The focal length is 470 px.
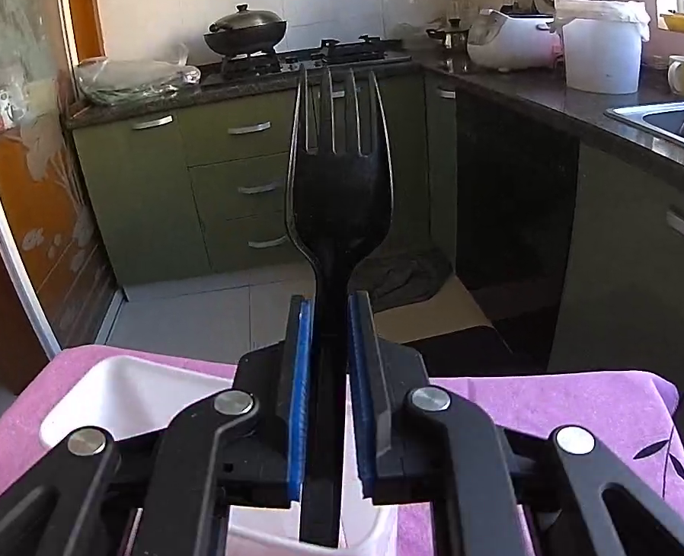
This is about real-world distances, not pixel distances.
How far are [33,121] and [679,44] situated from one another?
191.9 centimetres

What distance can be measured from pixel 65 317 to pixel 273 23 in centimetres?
125.8

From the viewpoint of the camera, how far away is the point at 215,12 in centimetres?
173.4

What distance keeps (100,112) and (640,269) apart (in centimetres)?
164.3

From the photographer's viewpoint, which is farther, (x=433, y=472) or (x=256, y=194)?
(x=256, y=194)

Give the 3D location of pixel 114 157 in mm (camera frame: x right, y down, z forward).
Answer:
(-806, -406, 1484)

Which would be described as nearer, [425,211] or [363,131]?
[363,131]

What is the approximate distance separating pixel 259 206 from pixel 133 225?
0.491 m

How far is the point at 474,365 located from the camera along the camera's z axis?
134.5 cm

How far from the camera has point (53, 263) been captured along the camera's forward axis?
4.217 ft

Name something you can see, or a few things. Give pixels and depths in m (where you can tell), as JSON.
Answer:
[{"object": "white utensil bin", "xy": [81, 419]}, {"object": "black fork", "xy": [337, 183], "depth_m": 0.140}]

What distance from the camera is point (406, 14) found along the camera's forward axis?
6.163 feet

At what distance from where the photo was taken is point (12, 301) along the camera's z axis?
1.097m

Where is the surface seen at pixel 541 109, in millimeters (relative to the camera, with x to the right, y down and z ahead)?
(412, -329, 852)

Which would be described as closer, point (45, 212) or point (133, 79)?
point (45, 212)

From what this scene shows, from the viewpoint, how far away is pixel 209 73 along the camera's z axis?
5.424 ft

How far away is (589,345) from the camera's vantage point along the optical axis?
88.1 cm

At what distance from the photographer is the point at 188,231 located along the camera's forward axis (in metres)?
1.694
